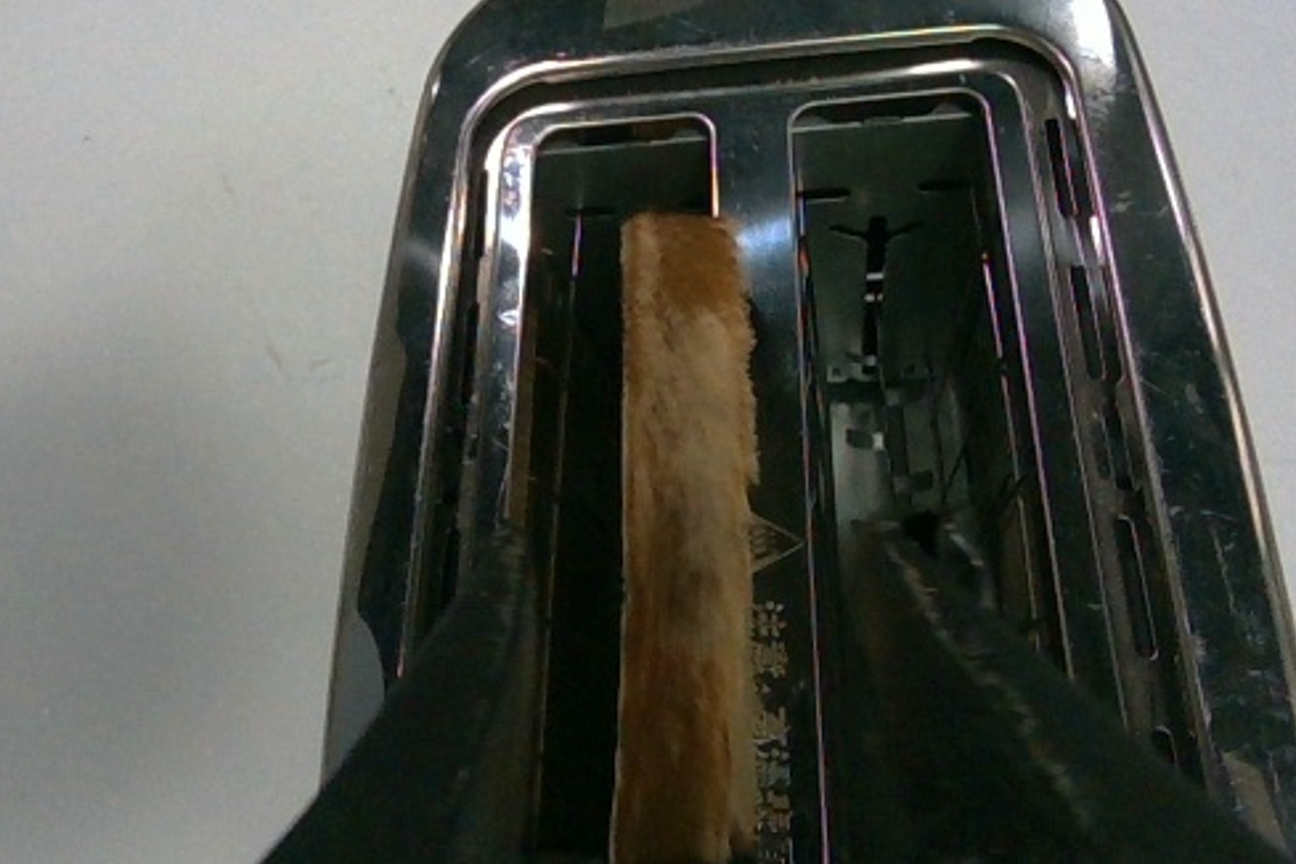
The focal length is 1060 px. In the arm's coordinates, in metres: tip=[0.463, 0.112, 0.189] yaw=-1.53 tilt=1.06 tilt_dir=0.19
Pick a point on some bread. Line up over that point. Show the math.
Bread: pixel (679, 536)
Going straight down, the gripper lands at: (721, 672)
Gap right in the picture ≈ -0.004 m
Gap up in the picture ≈ 0.017 m
Picture right, in the arm's axes = (cos(yaw), sin(yaw)) = (cos(-1.53), sin(-1.53)) = (0.041, -0.999)
Picture up, in the arm's axes = (-sin(yaw), cos(yaw)) = (0.999, 0.041)
Move = gap right × picture right + gap up × picture up = -0.004 × (0.041, -0.999) + 0.017 × (0.999, 0.041) = (0.017, 0.005) m
Target = tip + move = (0.463, 0.112) + (0.017, 0.005) = (0.480, 0.117) m
Distance to move = √(0.017² + 0.005²) = 0.018 m
Lined up before moving (within 0.02 m)? 0.018 < 0.02, so yes
